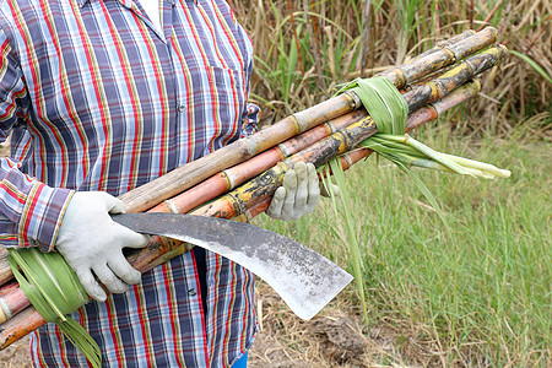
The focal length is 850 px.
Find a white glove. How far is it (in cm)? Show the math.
Position in the image: (98, 243)
Edge pixels: (81, 191), (113, 292)
Span in the image = √((113 - 81)² + (292 - 191)²) = 106 px
Physical span ≈ 17.4 cm
Depth = focal length × physical span / span in the image = 850 × 17.4 / 106 = 139.5 cm
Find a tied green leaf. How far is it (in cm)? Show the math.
Position in the image: (405, 144)
Edge pixels: (346, 85), (507, 177)
Span in the image = √((507 - 346)² + (177 - 85)²) = 185 px
Physical span ≈ 35.8 cm
Depth = focal length × physical span / span in the image = 850 × 35.8 / 185 = 164.5 cm
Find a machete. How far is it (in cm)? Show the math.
Position in the image: (254, 254)
Edge pixels: (112, 215), (340, 288)
Span in the image = √((340 - 112)² + (288 - 215)²) = 239 px
Physical span ≈ 40.9 cm
Depth = focal length × physical span / span in the image = 850 × 40.9 / 239 = 145.5 cm
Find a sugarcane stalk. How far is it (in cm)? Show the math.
Position in the image: (290, 126)
Edge pixels: (128, 204), (496, 31)
Span in the image = √((496 - 128)² + (204 - 31)²) = 407 px
Physical span ≈ 75.2 cm
Depth = focal length × physical span / span in the image = 850 × 75.2 / 407 = 157.1 cm
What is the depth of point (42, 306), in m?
1.41
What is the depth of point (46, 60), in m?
1.44
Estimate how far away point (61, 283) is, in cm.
141.8
